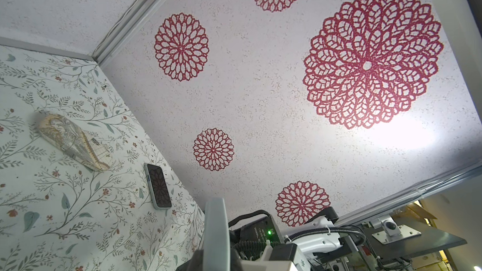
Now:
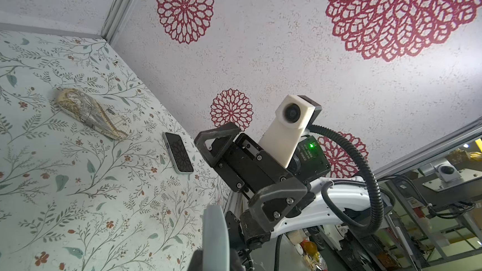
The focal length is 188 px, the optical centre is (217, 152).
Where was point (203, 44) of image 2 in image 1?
[194, 84]
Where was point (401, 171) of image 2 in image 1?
[356, 222]
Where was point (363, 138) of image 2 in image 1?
[327, 189]
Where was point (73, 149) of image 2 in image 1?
[49, 181]
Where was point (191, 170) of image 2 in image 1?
[169, 205]
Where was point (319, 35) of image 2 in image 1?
[296, 98]
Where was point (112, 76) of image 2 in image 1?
[99, 101]
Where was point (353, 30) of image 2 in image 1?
[323, 99]
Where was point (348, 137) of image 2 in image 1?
[314, 187]
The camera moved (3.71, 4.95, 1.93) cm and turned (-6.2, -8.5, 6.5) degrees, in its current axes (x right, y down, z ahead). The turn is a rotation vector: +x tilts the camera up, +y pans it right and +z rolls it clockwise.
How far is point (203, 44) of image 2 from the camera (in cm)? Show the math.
In image 1: (194, 84)
Lens distortion: small, but non-square pixels can throw off triangulation
Depth ≈ 66.7 cm
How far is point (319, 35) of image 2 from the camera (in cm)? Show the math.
In image 1: (296, 98)
Lens distortion: small, but non-square pixels can throw off triangulation
Depth ≈ 57.0 cm
